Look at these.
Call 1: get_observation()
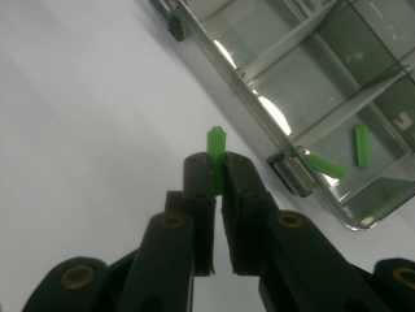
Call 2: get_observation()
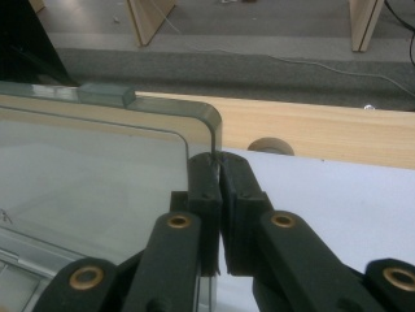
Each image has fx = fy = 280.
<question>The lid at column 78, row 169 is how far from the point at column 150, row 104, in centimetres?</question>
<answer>7.9 cm.</answer>
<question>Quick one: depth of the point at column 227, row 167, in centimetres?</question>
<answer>9.4 cm.</answer>
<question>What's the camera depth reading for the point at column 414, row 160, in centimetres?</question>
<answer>28.6 cm.</answer>
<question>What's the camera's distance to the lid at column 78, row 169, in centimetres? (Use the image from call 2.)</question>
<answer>16.2 cm.</answer>
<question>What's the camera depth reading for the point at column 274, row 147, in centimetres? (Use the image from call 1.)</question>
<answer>18.1 cm.</answer>
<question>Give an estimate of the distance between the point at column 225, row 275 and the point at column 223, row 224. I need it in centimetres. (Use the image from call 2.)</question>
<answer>14.9 cm.</answer>
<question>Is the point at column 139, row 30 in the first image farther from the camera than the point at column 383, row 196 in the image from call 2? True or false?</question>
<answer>False.</answer>
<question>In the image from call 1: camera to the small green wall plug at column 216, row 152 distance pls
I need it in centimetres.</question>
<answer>10.2 cm.</answer>
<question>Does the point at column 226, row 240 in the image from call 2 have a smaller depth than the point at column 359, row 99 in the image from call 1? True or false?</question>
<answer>True.</answer>
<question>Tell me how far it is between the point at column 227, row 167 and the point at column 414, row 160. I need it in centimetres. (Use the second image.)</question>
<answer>27.3 cm.</answer>
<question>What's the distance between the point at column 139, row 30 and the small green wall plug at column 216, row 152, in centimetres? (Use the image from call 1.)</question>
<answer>12.4 cm.</answer>
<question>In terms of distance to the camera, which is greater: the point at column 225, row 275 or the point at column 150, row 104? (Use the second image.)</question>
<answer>The point at column 225, row 275.</answer>
